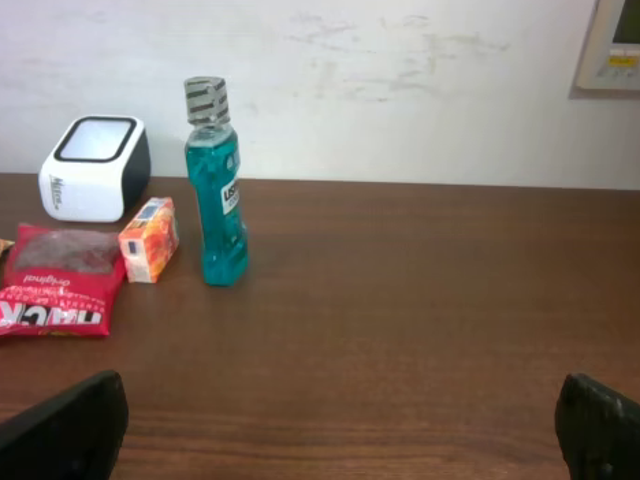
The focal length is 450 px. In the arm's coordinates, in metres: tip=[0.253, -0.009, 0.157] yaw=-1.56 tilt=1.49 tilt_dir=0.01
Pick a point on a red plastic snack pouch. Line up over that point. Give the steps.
Red plastic snack pouch: at (64, 265)
Going straight down, the gripper lands: below the picture
Gap right in the picture ≈ -0.226 m
Gap up in the picture ≈ 0.238 m
Picture right, in the arm's axes = (cos(yaw), sin(yaw)) = (cos(-1.56), sin(-1.56)) = (0.011, -1.000)
Picture up, in the arm's axes = (-sin(yaw), cos(yaw)) = (1.000, 0.011)
Move = gap right × picture right + gap up × picture up = -0.226 × (0.011, -1.000) + 0.238 × (1.000, 0.011) = (0.236, 0.229) m
Target = tip + move = (0.253, -0.009) + (0.236, 0.229) = (0.489, 0.220) m
Length of the move = √(0.236² + 0.229²) = 0.329 m
Already lined up (within 0.02 m)? 0.329 ≥ 0.02, so no
